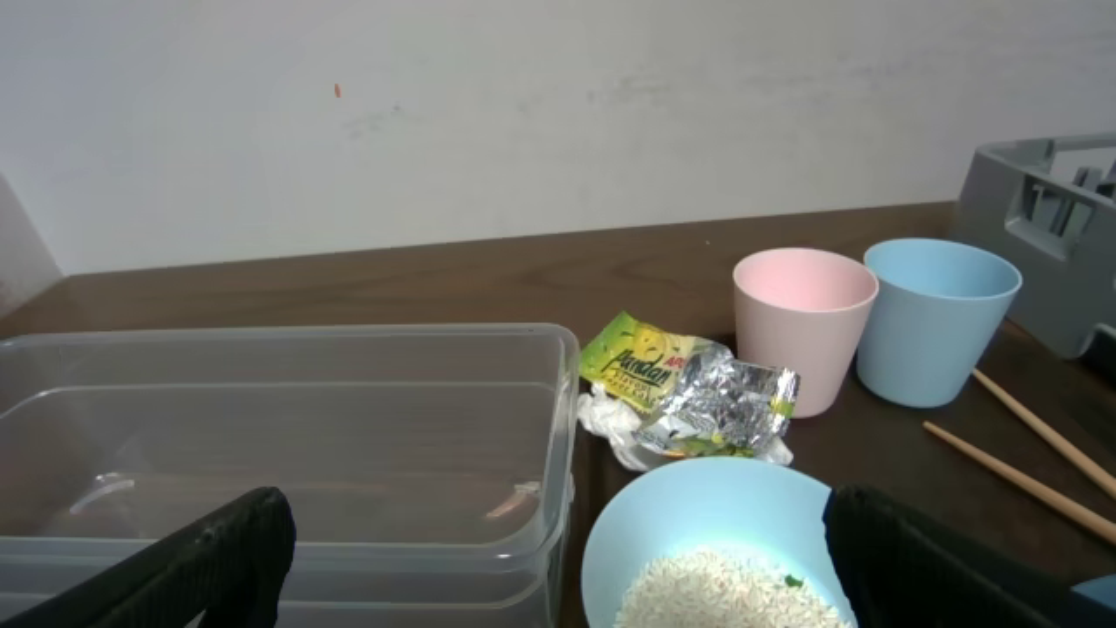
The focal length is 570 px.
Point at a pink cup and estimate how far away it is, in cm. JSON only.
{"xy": [802, 323], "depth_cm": 29.0}
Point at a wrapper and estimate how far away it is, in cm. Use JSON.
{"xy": [689, 393], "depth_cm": 30.4}
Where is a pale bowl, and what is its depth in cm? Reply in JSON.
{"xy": [715, 468], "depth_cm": 25.1}
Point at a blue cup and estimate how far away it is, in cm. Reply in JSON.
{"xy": [933, 314], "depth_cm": 29.2}
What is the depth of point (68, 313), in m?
0.542
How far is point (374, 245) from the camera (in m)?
0.624
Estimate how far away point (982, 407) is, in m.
0.330
